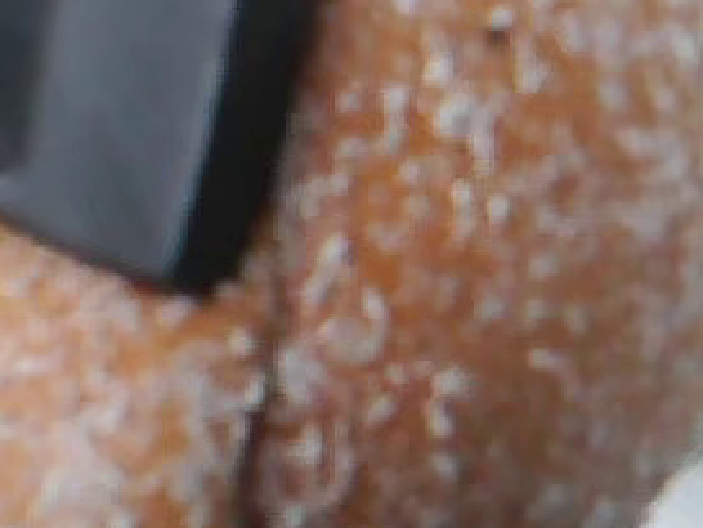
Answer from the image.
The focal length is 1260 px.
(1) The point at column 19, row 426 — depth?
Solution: Along the camera's viewing axis, the point at column 19, row 426 is 6.4 centimetres out.
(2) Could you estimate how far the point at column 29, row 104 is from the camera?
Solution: From the lens, the point at column 29, row 104 is about 6.2 centimetres away.
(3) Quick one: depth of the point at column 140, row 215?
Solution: In camera coordinates, the point at column 140, row 215 has a depth of 6.0 centimetres.
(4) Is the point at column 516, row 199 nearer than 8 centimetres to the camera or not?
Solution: yes
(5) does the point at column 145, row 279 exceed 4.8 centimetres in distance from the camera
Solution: yes
